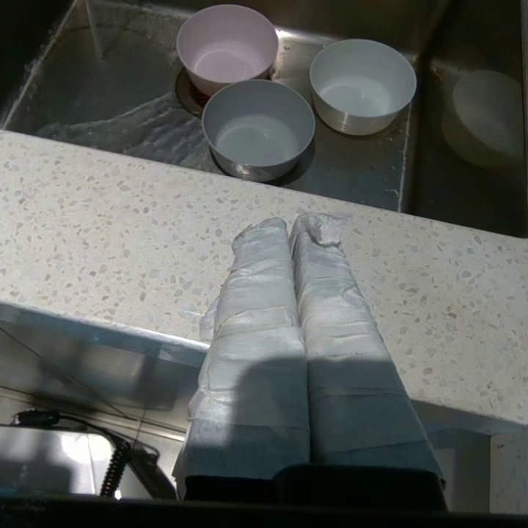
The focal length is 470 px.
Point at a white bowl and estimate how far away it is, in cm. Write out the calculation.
Pixel: (362, 78)
Edges: (313, 93), (415, 78)
Size in the image = √((415 - 313)² + (93 - 78)²) = 103 px
Actual size ≈ 11.7 cm
Depth = focal length · actual size / size in the image = 470 · 11.7 / 103 = 53.4 cm
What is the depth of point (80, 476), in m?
0.74
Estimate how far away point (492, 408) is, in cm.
21.1
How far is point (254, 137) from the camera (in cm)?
53.8
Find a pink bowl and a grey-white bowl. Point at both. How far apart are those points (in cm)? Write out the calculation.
Pink bowl: pixel (226, 42), depth ≈ 59.5 cm
Grey-white bowl: pixel (258, 122), depth ≈ 54.4 cm
Gap across the image ≈ 12.3 cm
Depth gap = 59.5 - 54.4 = 5.1 cm
Total distance = √(gap across the image² + depth gap²) = √(12.3² + 5.1²) = 13.3 cm
